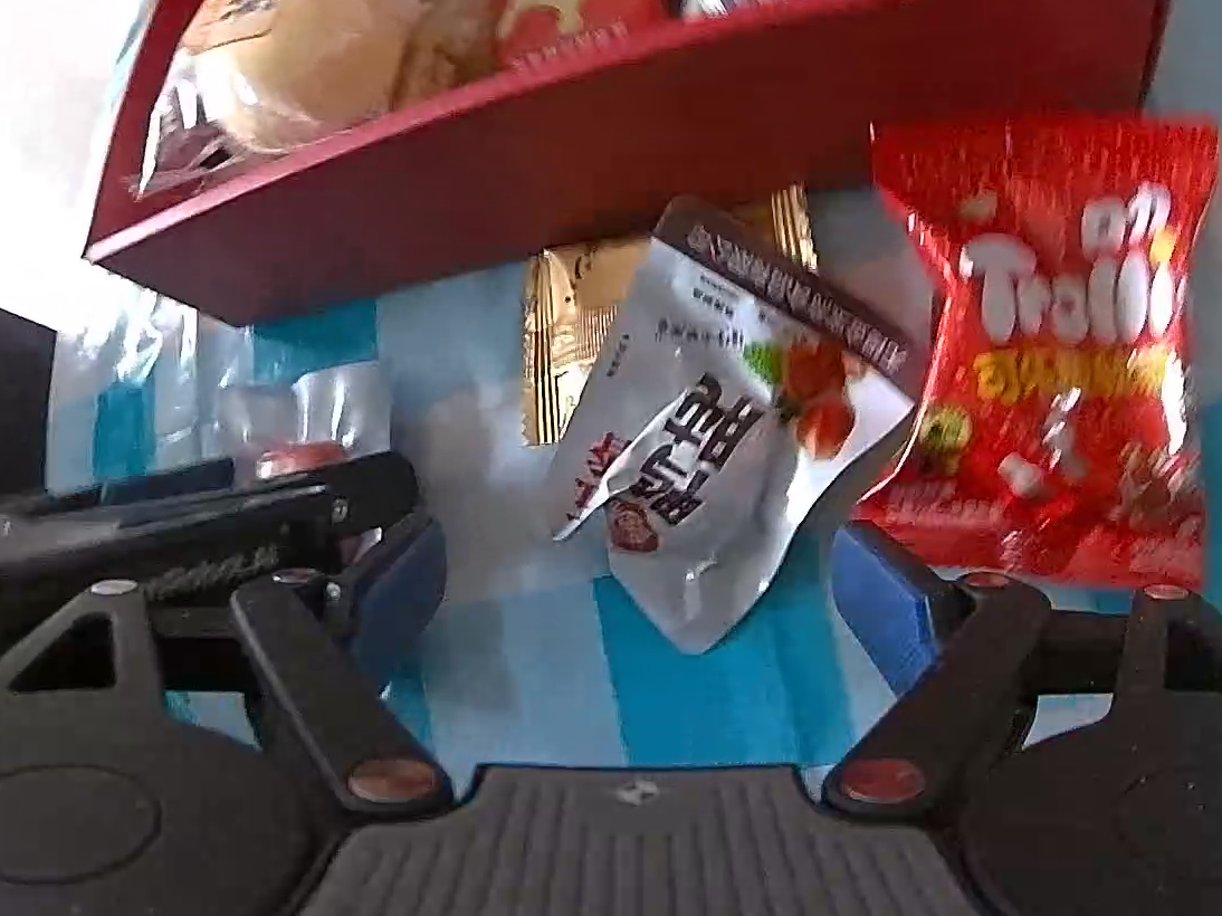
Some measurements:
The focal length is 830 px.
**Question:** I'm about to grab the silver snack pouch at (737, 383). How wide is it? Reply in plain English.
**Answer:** The width of the silver snack pouch at (737, 383) is 2.7 inches.

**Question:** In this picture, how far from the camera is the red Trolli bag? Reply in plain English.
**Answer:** The distance between the lens and the red Trolli bag is 5.2 inches.

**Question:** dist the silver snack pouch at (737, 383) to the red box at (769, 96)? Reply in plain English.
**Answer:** A straight line from the silver snack pouch at (737, 383) to the red box at (769, 96) would be 2.2 inches long.

